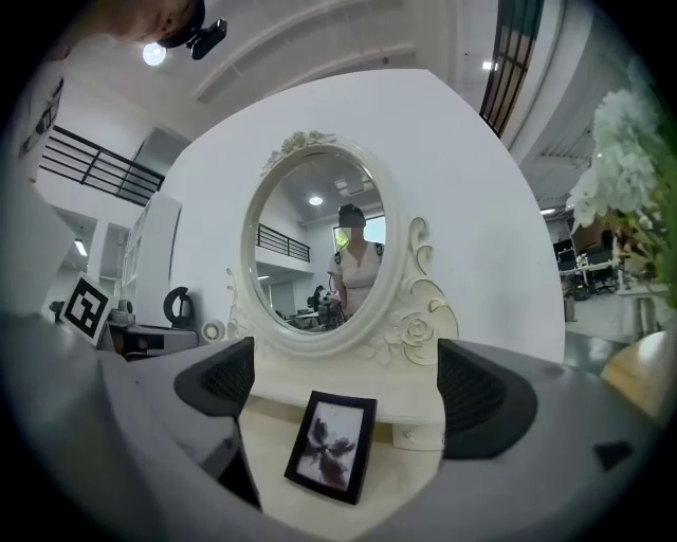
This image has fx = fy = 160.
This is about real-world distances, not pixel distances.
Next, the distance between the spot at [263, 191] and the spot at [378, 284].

approximately 51.9 cm

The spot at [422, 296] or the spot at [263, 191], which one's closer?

the spot at [422, 296]

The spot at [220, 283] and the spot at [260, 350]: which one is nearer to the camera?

the spot at [260, 350]

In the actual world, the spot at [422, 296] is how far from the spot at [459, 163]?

approximately 37.5 cm

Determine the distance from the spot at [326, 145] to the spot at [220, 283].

approximately 61.7 cm

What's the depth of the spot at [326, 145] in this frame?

approximately 42.9 cm

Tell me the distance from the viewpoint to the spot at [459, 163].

approximately 32.7 cm

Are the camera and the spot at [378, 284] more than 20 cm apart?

yes

